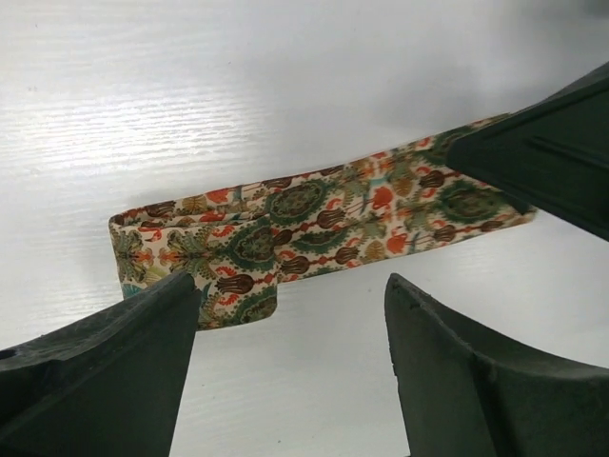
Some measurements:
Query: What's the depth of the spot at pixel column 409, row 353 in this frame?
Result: 111 mm.
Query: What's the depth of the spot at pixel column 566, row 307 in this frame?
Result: 325 mm.
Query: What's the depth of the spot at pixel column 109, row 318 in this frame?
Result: 97 mm.
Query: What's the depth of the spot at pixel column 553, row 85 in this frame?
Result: 296 mm.
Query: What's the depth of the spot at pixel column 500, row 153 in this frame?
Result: 178 mm.
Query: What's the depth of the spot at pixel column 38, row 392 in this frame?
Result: 61 mm.
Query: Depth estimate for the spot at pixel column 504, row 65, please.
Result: 285 mm.
